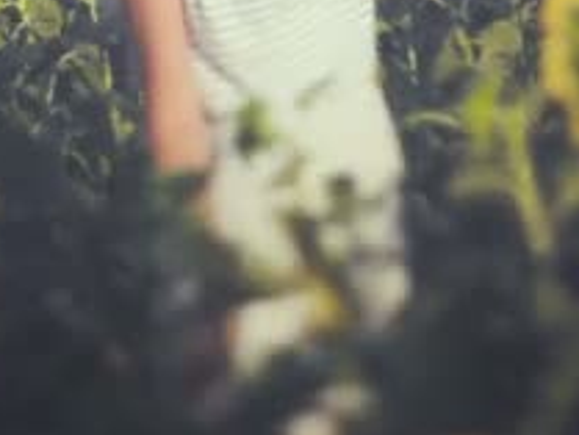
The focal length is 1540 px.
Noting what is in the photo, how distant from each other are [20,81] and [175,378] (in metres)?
2.39

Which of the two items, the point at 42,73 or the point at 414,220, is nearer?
the point at 414,220

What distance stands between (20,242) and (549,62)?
3.60 feet

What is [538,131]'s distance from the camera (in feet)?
9.33

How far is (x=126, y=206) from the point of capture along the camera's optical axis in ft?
5.57

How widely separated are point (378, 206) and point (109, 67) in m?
2.27

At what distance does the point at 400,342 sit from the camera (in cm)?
130

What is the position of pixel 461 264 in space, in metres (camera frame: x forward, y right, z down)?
(1.45, 0.16, 0.04)

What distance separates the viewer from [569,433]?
140 cm

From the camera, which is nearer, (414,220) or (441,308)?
(441,308)

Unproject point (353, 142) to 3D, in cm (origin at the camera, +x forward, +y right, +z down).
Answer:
(237, 10, -11)

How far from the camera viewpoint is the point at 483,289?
141 centimetres

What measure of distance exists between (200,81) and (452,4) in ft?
5.79

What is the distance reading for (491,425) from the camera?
1337mm

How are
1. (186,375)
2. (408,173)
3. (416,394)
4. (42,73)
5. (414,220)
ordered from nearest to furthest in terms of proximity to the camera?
(416,394), (186,375), (414,220), (408,173), (42,73)

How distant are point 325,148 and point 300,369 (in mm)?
928

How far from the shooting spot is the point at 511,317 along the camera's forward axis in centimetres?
154

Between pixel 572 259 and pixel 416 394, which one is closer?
pixel 416 394

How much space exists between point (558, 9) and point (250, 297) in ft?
1.57

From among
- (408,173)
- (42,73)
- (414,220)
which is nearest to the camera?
(414,220)

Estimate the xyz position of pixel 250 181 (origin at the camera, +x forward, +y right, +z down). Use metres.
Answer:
(2.21, -0.06, -0.05)

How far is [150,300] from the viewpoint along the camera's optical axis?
1.67 m

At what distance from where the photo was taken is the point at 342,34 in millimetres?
2402
